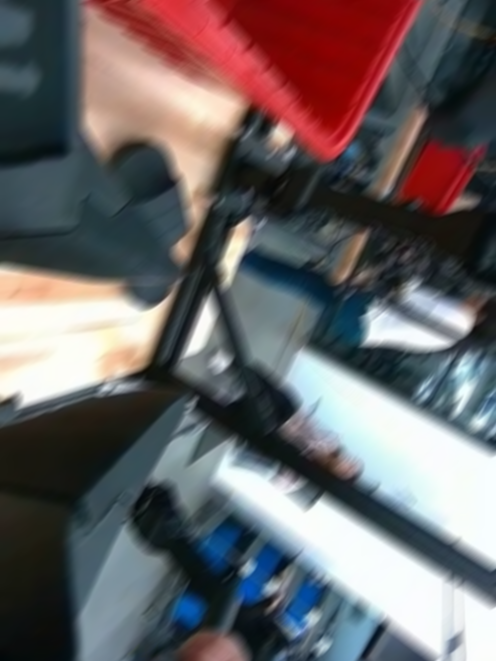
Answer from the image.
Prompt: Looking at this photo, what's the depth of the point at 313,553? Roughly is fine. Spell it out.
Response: fourteen feet

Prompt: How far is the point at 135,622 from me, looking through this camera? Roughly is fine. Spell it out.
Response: seventeen feet

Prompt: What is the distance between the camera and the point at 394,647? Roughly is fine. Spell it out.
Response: sixteen feet

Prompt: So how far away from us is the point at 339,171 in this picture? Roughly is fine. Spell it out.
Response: eleven feet

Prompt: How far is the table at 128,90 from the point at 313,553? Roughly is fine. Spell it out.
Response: fifteen feet

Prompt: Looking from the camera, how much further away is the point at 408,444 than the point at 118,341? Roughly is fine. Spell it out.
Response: thirteen feet

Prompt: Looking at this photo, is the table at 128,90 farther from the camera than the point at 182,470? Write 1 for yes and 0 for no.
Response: 0

